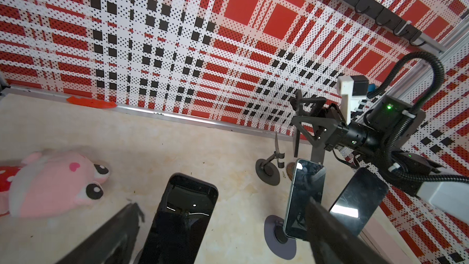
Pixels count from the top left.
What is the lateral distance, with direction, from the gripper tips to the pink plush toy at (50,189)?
10 in left
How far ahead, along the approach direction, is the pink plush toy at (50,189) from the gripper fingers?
5 in
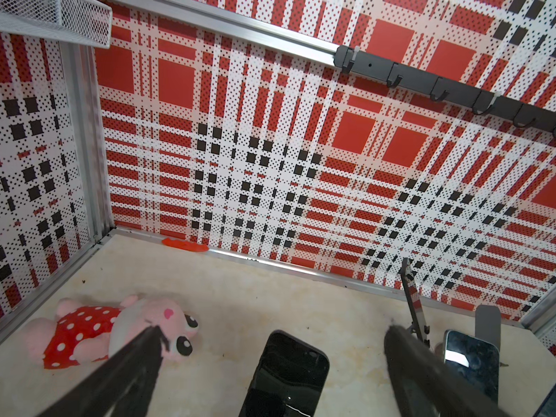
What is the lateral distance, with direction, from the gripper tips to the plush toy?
9 in left
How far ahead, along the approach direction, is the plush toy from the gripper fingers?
6 in
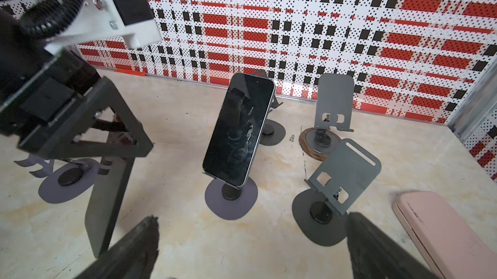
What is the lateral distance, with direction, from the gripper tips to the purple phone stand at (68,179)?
12 in left
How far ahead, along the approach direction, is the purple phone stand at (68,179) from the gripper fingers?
7 in
